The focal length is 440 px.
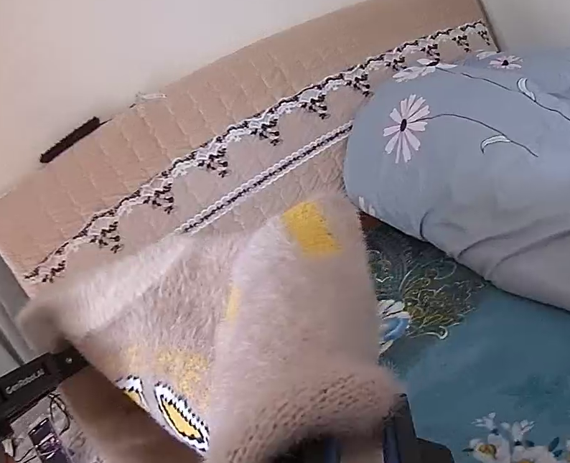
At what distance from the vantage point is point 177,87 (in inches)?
43.71

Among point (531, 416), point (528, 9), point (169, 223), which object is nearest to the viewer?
point (531, 416)

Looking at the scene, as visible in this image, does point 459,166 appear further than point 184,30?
No

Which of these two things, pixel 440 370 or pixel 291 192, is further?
pixel 291 192

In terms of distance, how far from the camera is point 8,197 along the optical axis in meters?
0.977

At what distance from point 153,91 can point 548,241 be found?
1.049 meters

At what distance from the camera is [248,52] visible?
1174mm

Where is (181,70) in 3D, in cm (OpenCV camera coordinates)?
(-30.7, -46.6, 119.8)

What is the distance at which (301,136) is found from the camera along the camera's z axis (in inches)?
46.90

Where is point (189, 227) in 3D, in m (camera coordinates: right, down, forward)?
(-0.240, -0.012, 1.088)

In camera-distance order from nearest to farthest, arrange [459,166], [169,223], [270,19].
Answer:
[459,166], [169,223], [270,19]

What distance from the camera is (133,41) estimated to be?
1138 mm

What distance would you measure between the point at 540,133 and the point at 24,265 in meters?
1.240

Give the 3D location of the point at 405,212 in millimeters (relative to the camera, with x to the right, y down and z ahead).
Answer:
(281, -47, 1014)

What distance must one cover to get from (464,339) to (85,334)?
2.184ft

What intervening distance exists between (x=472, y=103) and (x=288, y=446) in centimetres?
101.1

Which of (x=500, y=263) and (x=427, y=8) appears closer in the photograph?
(x=500, y=263)

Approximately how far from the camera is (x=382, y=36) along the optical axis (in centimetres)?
130.5

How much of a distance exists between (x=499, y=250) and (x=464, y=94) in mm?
418

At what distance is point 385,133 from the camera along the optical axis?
1.076 metres

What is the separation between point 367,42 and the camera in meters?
1.287

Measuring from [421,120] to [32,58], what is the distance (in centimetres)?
105.9

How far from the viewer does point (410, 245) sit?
1.104m
